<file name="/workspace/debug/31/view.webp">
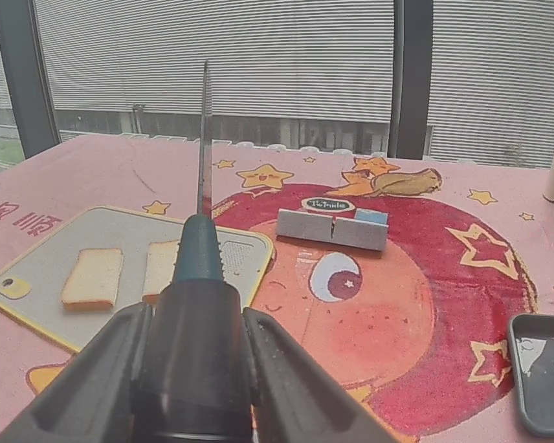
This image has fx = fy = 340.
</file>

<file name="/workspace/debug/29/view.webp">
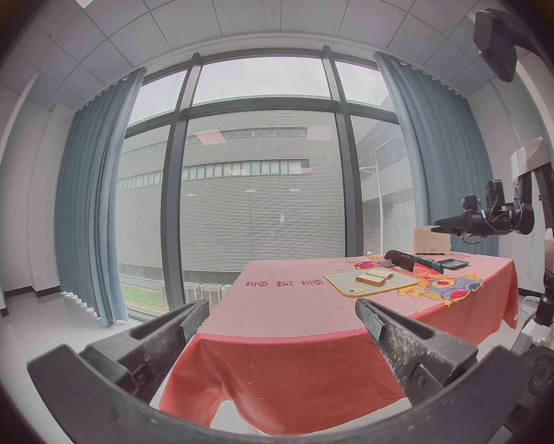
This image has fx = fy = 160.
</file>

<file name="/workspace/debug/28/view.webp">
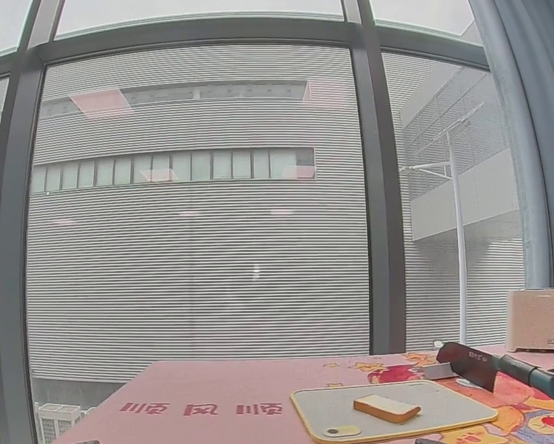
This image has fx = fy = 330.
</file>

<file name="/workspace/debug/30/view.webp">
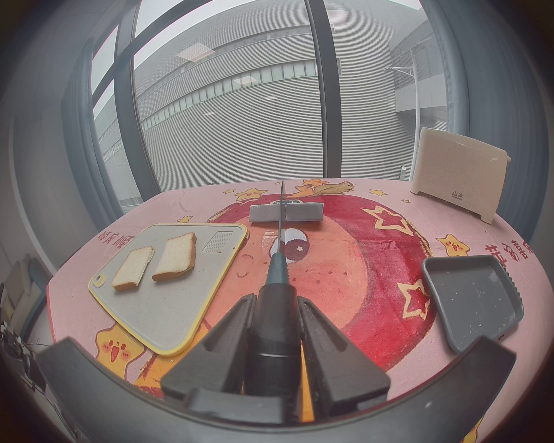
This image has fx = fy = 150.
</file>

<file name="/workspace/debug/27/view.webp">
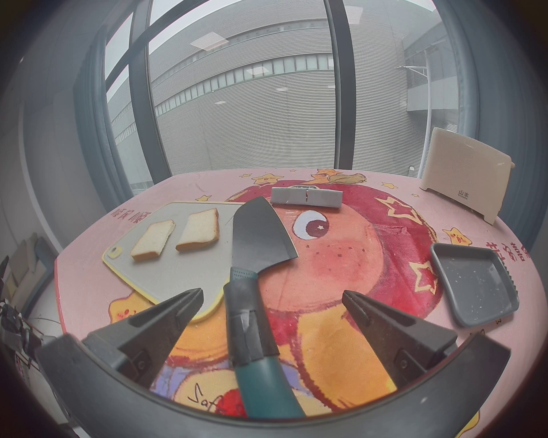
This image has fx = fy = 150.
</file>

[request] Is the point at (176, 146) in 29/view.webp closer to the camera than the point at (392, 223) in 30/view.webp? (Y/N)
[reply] N
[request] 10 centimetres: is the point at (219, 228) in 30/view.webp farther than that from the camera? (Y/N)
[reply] Y
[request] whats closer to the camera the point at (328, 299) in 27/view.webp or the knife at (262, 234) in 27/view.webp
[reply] The point at (328, 299) in 27/view.webp
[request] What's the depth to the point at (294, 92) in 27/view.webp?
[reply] 60.3 centimetres
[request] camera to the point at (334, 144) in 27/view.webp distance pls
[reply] 69.2 centimetres
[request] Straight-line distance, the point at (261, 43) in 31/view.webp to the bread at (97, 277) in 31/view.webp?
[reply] 79.6 centimetres
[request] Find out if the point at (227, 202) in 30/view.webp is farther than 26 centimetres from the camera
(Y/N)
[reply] Y
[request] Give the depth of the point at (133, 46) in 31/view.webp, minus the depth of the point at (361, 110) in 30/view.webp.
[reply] 41.3 centimetres
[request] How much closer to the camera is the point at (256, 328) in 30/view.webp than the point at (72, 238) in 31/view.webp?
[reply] 29.7 centimetres
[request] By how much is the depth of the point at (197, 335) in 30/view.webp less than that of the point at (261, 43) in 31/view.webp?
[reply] 75.2 centimetres
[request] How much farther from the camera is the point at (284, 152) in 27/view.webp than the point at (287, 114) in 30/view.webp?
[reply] 15.3 centimetres
